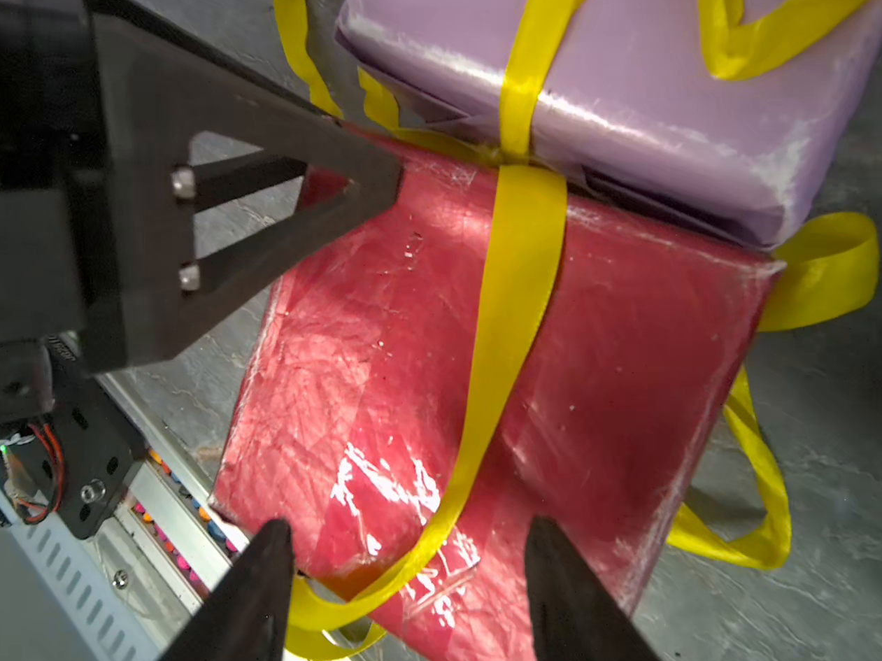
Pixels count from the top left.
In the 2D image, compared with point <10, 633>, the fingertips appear higher.
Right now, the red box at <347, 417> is 2.3 inches from the gripper tips.
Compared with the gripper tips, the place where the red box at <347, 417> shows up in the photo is higher.
